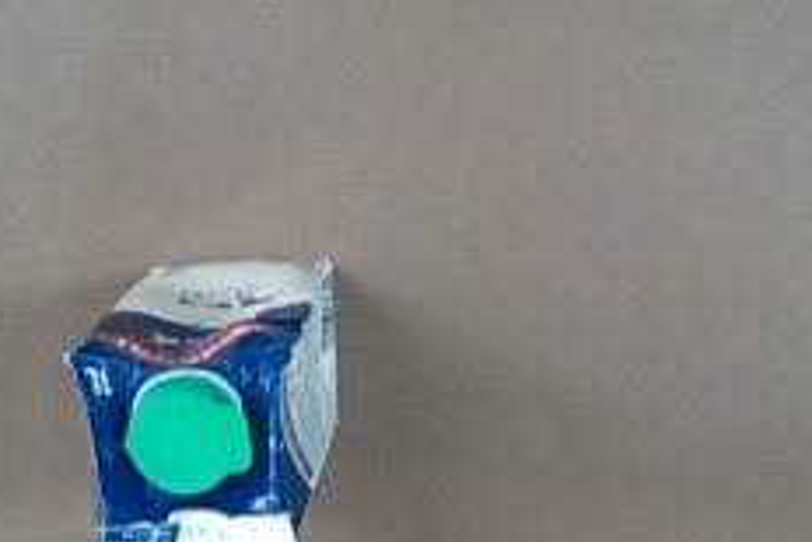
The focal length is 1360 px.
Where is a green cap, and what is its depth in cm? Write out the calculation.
Location: (183, 431)
Edge pixels: (127, 433), (250, 433)
Apparent size = 250 - 127 = 123 px
Real size ≈ 3.4 cm
Depth = focal length × real size / apparent size = 1360 × 3.4 / 123 = 37.6 cm
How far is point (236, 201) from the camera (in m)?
0.553
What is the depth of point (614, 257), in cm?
55.7
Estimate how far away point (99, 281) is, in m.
0.559
